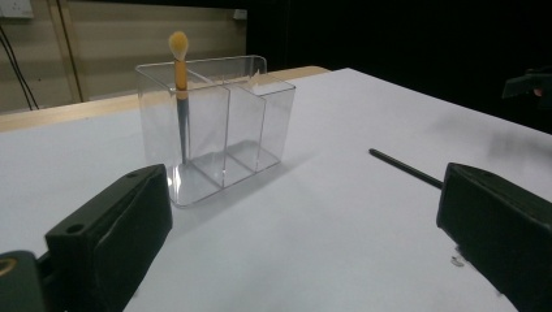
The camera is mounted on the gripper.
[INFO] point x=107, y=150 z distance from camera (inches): 11.1
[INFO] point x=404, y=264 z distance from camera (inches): 8.5
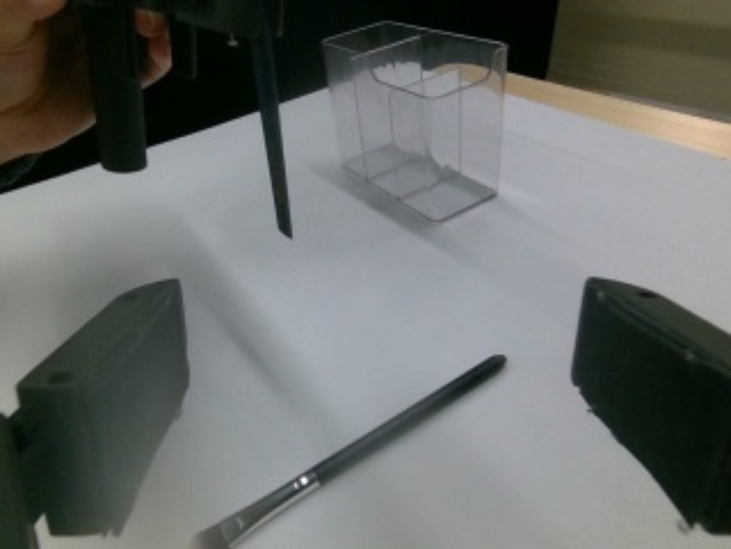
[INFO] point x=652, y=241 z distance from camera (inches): 11.5
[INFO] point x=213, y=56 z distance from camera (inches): 33.9
